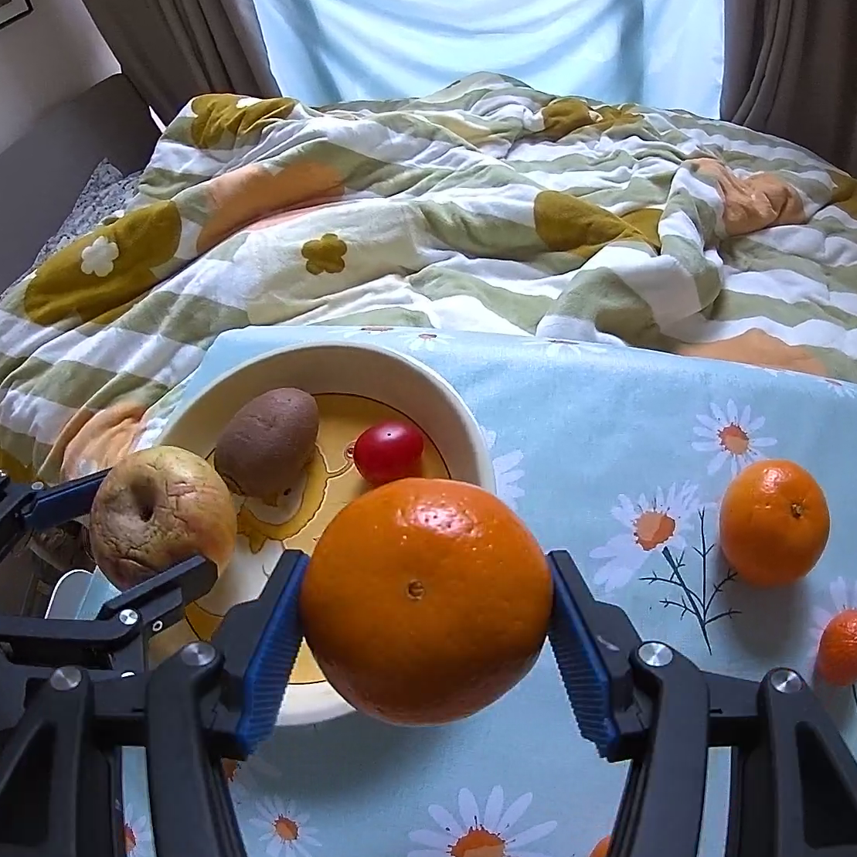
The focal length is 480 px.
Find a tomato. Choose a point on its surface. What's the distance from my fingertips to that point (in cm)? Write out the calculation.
Where the fingertips would meet: at (426, 573), depth ≈ 12.9 cm
Tomato: at (389, 452), depth ≈ 22.4 cm
Ahead = object depth - fingertip depth = 22.4 - 12.9 = 9.5 cm
Right of the fingertips ≈ -1.7 cm
Down from the fingertips ≈ -3.2 cm
Distance = sqrt(ahead^2 + right^2 + down^2) = sqrt(9.5^2 + (-1.7)^2 + (-3.2)^2) = 10.2 cm
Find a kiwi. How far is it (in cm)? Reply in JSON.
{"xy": [267, 440], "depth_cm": 22.7}
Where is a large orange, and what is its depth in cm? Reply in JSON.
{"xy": [426, 599], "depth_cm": 8.5}
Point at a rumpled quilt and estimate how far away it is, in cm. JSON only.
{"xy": [422, 224], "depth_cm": 61.2}
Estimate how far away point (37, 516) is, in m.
0.164
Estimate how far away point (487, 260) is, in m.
0.604
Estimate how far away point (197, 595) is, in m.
0.170
